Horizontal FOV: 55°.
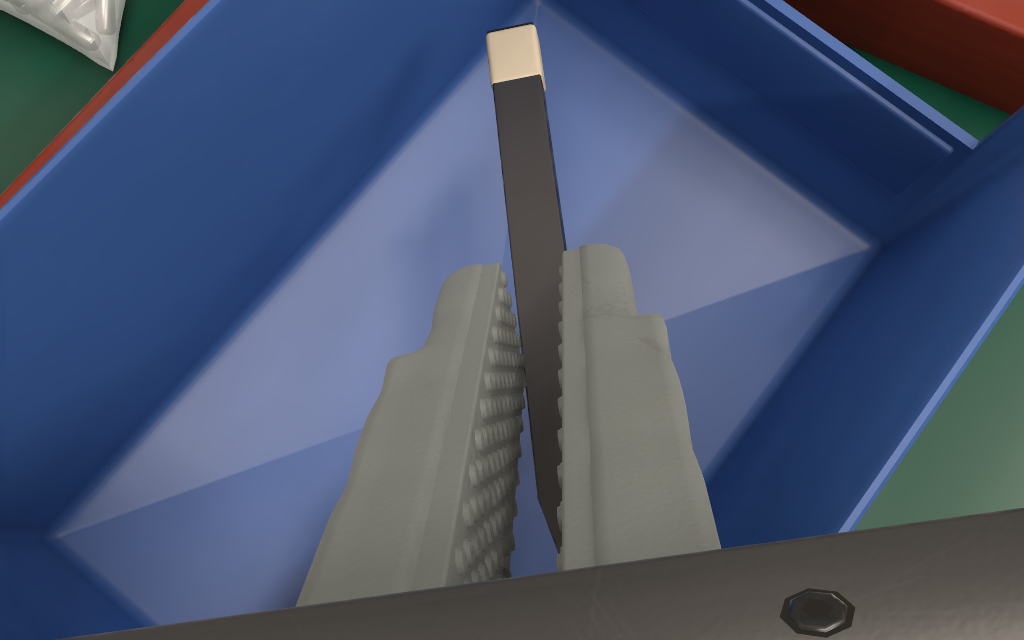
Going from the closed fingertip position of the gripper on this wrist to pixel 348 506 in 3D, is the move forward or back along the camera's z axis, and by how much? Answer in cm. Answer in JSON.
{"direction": "back", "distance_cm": 7.4}

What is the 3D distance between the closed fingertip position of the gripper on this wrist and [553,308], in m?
0.006

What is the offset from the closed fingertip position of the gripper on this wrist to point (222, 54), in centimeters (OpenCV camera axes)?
(-6.3, -5.1, 0.8)

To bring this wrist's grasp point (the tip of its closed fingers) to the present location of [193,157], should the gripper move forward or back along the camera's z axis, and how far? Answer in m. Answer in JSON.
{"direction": "forward", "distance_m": 0.024}

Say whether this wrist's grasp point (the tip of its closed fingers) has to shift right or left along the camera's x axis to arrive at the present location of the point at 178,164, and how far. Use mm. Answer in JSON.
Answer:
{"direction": "left", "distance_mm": 76}

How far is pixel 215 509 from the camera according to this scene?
0.916 ft

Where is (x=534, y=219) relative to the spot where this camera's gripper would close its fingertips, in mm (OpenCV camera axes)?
(-1, -19, 15)

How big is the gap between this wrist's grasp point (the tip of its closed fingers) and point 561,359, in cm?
4.3

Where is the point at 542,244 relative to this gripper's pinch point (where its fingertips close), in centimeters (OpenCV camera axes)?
(0.0, -1.4, 1.2)

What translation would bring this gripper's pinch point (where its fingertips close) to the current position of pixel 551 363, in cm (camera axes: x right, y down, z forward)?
(0.2, 0.9, 0.0)

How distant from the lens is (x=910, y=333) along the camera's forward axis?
209 mm

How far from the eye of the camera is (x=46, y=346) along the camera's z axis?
21.0 cm

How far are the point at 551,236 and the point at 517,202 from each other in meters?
0.011

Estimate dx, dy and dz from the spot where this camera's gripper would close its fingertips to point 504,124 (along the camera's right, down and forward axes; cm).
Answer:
(-0.8, -4.1, 2.8)

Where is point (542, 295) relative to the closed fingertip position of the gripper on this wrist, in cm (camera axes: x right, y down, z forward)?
(0.0, -0.4, 0.7)

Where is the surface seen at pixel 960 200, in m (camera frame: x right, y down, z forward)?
(0.117, -0.031, 0.257)

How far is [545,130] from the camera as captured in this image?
0.692 ft

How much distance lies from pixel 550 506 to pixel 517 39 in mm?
109

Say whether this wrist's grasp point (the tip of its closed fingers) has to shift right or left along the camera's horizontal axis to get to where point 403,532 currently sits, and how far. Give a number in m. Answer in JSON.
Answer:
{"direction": "left", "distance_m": 0.017}
